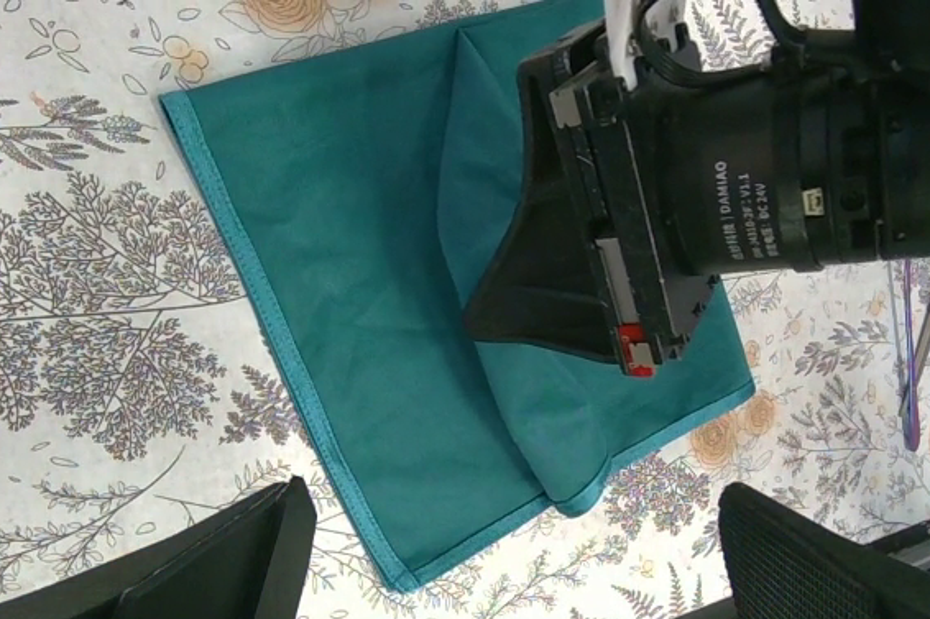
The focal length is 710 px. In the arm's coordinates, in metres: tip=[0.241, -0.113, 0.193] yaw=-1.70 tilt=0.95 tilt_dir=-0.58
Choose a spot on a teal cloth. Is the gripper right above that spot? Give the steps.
Teal cloth: pixel (350, 146)
Spot straight below the gripper: (297, 425)
Gap right in the picture: about 0.023 m
Gap up in the picture: about 0.121 m
Picture right, in the arm's axes = (cos(yaw), sin(yaw)) = (cos(-1.70), sin(-1.70)) = (-0.129, -0.992)
Picture up, in the arm's axes = (-sin(yaw), cos(yaw)) = (0.992, -0.129)
Move = gap right * picture right + gap up * picture up = 0.023 * (-0.129, -0.992) + 0.121 * (0.992, -0.129) = (0.117, -0.038) m
Goal = tip + move = (0.241, -0.113) + (0.117, -0.038) = (0.358, -0.151) m
Length of the move = sqrt(0.117^2 + (-0.038)^2) = 0.123 m
Lined up (within 0.02 m)? 0.123 >= 0.02, so no
